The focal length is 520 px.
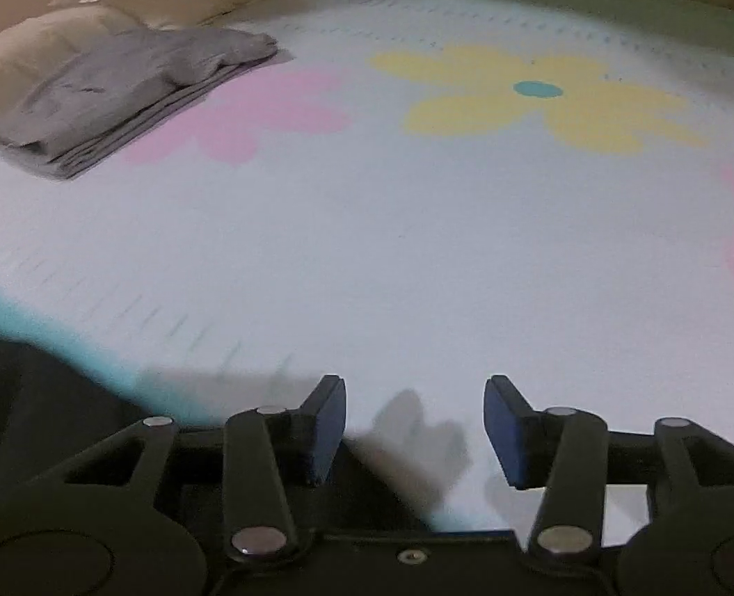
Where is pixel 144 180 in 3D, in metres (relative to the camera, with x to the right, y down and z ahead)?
(-0.183, -0.093, 0.390)

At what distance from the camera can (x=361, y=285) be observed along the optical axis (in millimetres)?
292

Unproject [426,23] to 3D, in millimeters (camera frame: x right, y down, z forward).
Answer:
(74, -364, 621)

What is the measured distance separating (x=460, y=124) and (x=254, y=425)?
38.2 centimetres

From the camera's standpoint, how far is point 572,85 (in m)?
0.474

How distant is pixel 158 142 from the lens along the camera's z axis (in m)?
0.433

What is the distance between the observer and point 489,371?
0.804 feet

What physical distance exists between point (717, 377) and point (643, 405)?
51 millimetres

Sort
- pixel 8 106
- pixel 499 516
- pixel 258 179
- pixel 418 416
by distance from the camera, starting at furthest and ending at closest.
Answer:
pixel 8 106 → pixel 258 179 → pixel 418 416 → pixel 499 516

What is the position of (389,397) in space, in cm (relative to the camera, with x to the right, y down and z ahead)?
(1.0, 4.6, 23.9)

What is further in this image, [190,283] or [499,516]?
[190,283]

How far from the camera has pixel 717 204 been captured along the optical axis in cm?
32.6

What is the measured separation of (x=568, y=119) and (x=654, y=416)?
0.994ft

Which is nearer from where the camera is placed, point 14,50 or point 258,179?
point 258,179

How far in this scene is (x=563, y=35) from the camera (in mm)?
589

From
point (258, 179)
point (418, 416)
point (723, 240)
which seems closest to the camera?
point (418, 416)

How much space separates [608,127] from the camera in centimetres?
41.0

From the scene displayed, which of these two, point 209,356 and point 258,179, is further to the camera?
point 258,179

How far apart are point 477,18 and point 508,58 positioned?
16.6cm

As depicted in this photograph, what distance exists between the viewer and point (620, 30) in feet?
2.008

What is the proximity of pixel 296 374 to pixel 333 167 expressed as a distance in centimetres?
18.7

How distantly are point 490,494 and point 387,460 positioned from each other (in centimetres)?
4.6

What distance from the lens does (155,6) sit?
2.154ft
